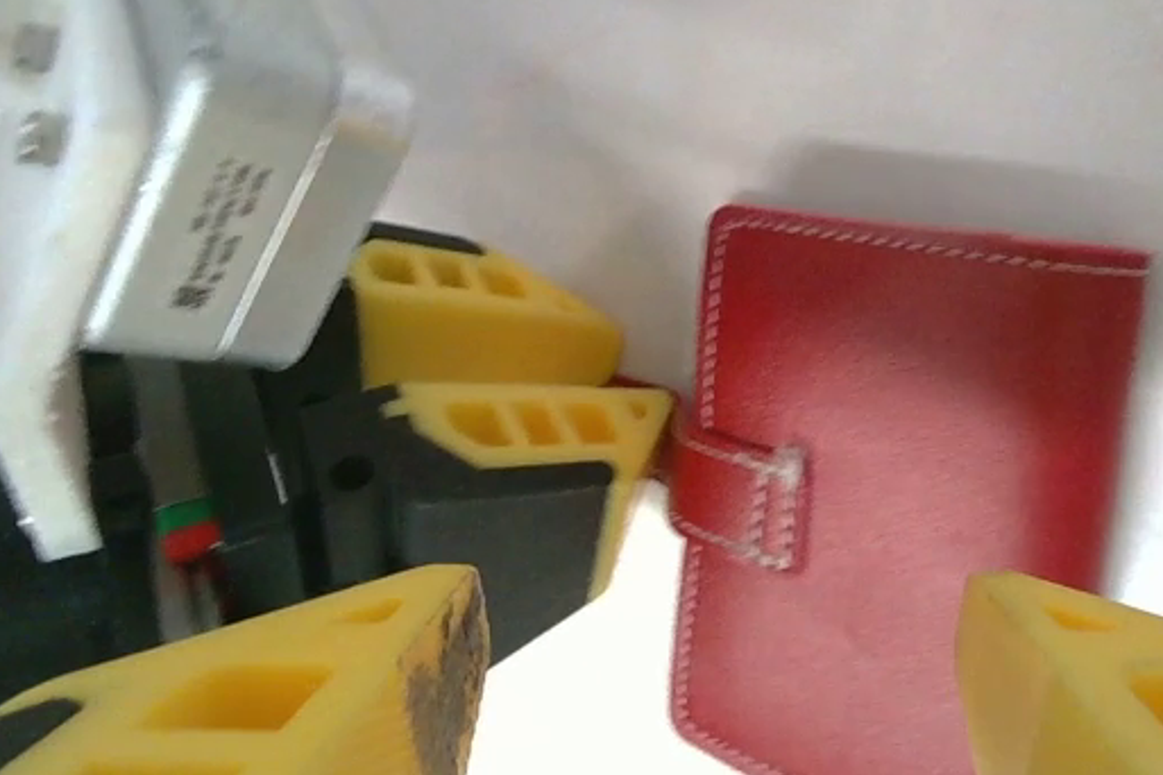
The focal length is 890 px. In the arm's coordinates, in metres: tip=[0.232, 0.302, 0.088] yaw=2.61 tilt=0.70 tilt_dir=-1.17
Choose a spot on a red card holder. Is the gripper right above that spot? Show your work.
Red card holder: pixel (903, 420)
Spot straight below the gripper: (929, 479)
Gap right in the picture ~ -0.004 m
Gap up in the picture ~ 0.009 m
Picture right, in the arm's axes = (cos(yaw), sin(yaw)) = (cos(2.61), sin(2.61)) = (-0.862, 0.507)
Picture up, in the arm's axes = (-sin(yaw), cos(yaw)) = (-0.507, -0.862)
Move = gap right * picture right + gap up * picture up = -0.004 * (-0.862, 0.507) + 0.009 * (-0.507, -0.862) = (-0.001, -0.010) m
Goal = tip + move = (0.232, 0.302) + (-0.001, -0.010) = (0.231, 0.292) m
Distance to move = sqrt((-0.001)**2 + (-0.010)**2) = 0.010 m
Lined up (within 0.02 m)? 0.010 < 0.02, so yes
